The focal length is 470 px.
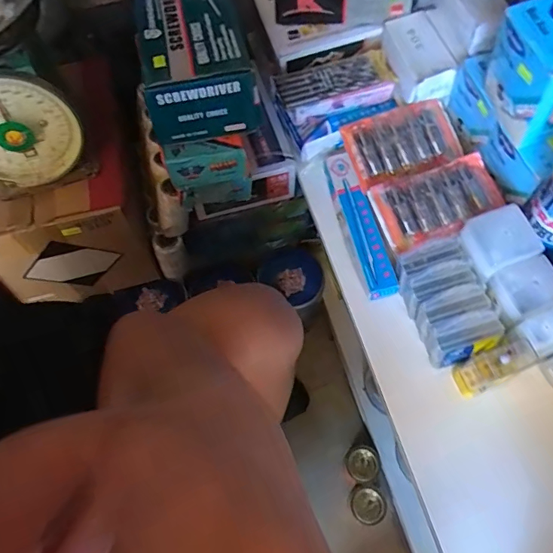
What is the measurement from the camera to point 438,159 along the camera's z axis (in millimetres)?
586

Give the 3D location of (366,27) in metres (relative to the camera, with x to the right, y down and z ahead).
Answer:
(0.126, -0.348, 0.641)

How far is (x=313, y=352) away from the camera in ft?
2.98

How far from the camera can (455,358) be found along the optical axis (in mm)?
508

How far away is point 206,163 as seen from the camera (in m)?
0.55

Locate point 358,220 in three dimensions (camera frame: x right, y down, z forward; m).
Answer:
(0.106, -0.073, 0.602)

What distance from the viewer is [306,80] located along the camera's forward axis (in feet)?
2.04

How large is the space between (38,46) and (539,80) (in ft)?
2.23

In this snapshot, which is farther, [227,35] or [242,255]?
[242,255]

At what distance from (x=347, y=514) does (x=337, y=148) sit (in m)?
0.61

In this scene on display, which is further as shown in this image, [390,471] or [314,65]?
[390,471]

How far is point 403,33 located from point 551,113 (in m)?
0.25

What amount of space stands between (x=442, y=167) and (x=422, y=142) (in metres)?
0.05

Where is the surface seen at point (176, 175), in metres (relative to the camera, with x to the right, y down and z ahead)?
(-0.117, -0.118, 0.547)

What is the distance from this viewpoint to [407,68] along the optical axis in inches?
24.00

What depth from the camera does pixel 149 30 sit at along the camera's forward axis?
1.768ft

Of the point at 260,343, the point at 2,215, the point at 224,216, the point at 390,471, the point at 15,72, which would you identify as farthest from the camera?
the point at 390,471

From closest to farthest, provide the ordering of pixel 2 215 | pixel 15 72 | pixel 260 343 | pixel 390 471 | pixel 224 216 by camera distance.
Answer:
pixel 260 343, pixel 15 72, pixel 2 215, pixel 224 216, pixel 390 471

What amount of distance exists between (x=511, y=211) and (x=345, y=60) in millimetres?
313

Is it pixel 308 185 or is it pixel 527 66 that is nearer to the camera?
pixel 527 66

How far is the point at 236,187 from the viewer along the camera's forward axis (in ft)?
1.91

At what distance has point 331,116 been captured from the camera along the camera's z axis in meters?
0.64

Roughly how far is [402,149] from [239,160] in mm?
210
